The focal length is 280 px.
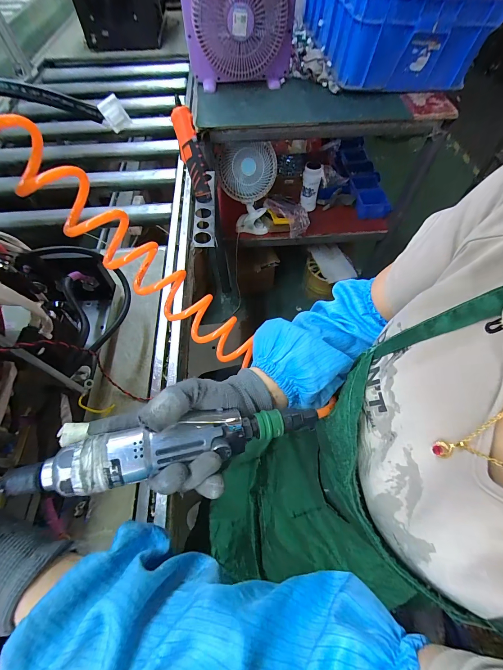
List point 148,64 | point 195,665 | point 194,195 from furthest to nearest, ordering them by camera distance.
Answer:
point 148,64 > point 194,195 > point 195,665

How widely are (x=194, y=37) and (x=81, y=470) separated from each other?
109.9cm

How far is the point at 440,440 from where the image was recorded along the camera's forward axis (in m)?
0.192

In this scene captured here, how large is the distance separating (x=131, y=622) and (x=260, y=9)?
3.855 ft

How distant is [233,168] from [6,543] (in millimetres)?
1047

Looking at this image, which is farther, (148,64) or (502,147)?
(502,147)

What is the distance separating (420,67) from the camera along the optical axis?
0.814 meters

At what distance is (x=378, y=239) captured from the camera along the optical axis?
119.7 cm

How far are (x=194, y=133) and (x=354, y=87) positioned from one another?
1.833 feet

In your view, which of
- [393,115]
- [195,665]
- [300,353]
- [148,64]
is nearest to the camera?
[195,665]

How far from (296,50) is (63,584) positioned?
4.643ft

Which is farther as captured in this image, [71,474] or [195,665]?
[71,474]

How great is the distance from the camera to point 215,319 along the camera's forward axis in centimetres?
135.1

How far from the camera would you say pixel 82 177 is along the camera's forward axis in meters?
0.271

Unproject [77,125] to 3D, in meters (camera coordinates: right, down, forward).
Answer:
(-0.543, -0.655, 0.868)

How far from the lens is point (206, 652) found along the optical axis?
164 mm

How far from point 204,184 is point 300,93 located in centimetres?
51.5

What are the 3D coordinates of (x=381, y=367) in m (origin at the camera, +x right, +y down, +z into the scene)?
(0.110, 0.027, 0.237)

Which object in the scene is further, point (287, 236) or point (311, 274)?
point (311, 274)

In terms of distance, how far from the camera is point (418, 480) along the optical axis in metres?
0.194

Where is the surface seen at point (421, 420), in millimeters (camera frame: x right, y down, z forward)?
(125, 63, 205)

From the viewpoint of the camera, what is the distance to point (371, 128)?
83.8 cm

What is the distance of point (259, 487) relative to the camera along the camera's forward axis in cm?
45.2
